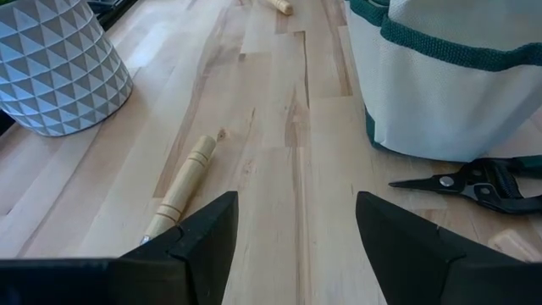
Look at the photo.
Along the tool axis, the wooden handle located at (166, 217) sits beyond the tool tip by 7.0 cm.
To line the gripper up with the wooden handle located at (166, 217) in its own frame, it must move 5.2 cm down.
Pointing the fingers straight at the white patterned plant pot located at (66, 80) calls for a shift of 21.4 cm left and 3.3 cm up.
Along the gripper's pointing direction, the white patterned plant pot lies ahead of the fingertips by 17.7 cm.
